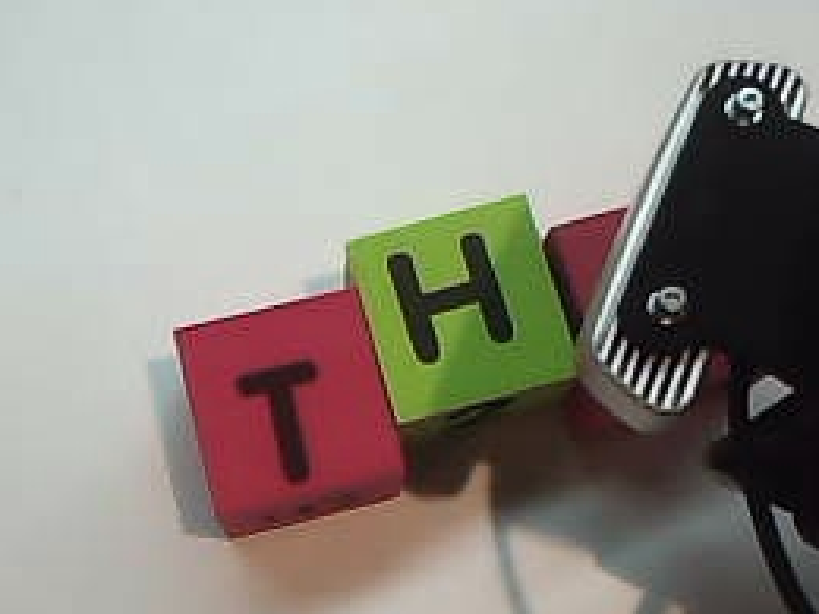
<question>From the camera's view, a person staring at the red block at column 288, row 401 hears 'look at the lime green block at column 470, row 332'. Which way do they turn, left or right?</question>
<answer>Right.</answer>
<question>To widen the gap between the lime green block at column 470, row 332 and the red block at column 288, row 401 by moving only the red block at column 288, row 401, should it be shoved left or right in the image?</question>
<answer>Left.</answer>
